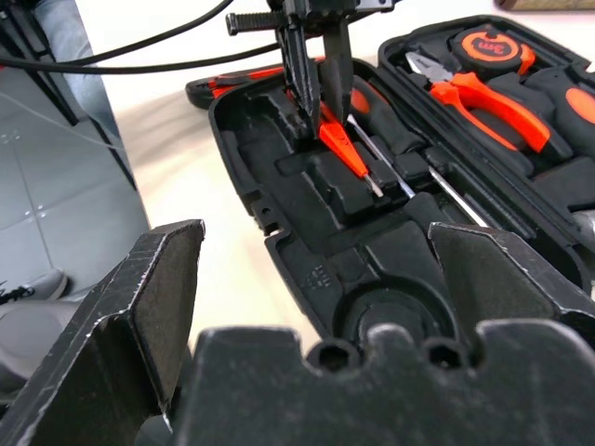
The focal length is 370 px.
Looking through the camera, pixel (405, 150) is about 24.9 centimeters away.
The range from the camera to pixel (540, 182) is 22.7 centimeters.
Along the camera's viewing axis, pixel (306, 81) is 24.6 centimeters out.
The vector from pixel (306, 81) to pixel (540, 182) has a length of 16.1 centimeters.
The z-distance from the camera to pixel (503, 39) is 30.9 centimeters.
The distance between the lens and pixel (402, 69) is 28.5 centimeters.
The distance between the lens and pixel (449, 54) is 30.7 centimeters.
